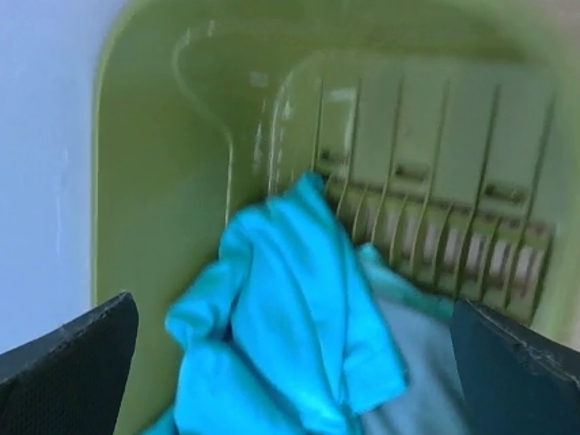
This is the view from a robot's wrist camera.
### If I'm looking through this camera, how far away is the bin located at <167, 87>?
0.330 metres.

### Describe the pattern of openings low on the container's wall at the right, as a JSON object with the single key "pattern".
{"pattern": "a row of parallel slats with gaps between them"}

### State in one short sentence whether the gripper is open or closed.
The gripper is open.

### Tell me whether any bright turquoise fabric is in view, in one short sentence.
Yes, there is bright turquoise fabric in view.

